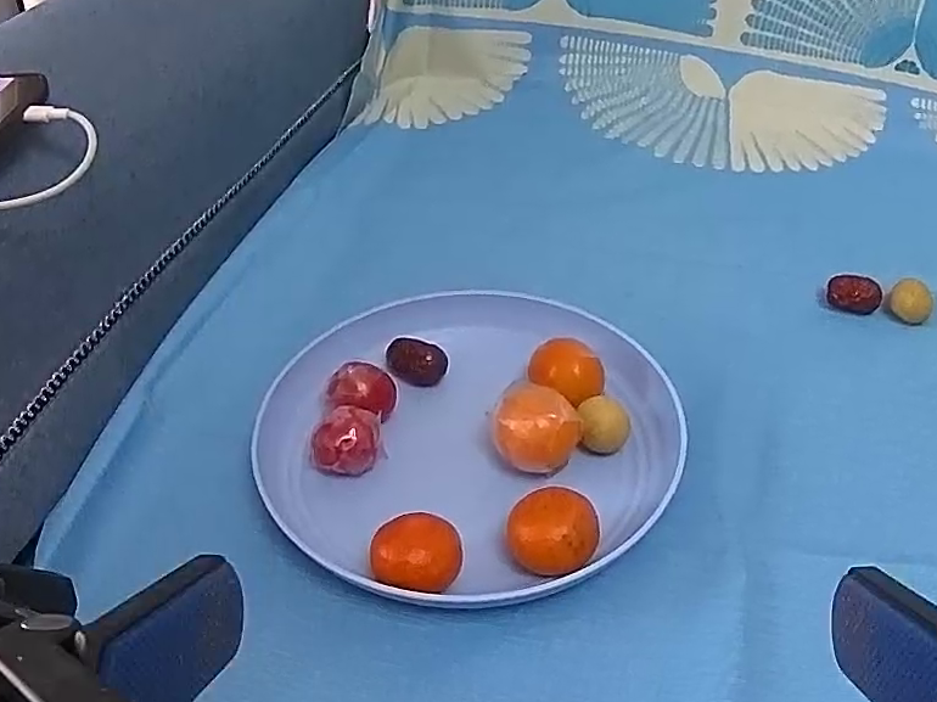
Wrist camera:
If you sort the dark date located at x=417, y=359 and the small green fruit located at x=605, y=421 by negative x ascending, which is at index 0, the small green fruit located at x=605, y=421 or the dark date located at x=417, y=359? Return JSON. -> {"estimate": "the small green fruit"}
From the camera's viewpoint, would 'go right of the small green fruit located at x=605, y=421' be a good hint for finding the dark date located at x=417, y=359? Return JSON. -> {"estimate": "no"}
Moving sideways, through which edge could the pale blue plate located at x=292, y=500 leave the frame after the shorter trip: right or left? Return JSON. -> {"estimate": "left"}
